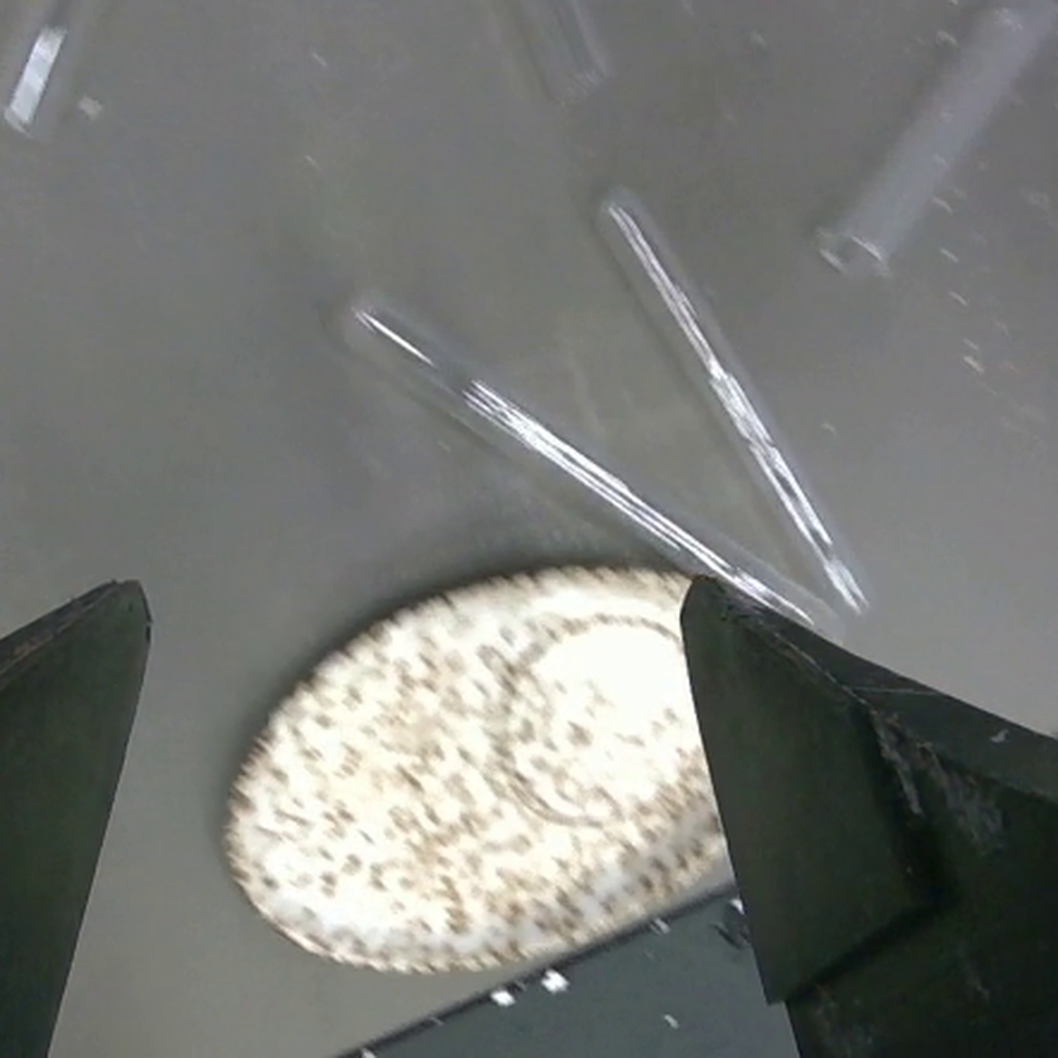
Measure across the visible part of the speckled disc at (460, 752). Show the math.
Actual size ≈ 11.4 cm
Edge pixels: (438, 597), (492, 966)
Size in pixels = √((492 − 438)² + (966 − 597)²) = 373 px
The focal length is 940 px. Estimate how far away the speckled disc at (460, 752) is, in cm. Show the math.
Distance = focal length × actual size ÷ size in pixels = 940 × 11.4 ÷ 373 = 28.7 cm
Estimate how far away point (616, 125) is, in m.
0.27
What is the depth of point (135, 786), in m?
0.26
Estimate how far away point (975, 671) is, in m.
0.31
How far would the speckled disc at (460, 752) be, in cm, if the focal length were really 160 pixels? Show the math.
Distance = focal length × actual size ÷ size in pixels = 160 × 11.4 ÷ 373 = 4.9 cm
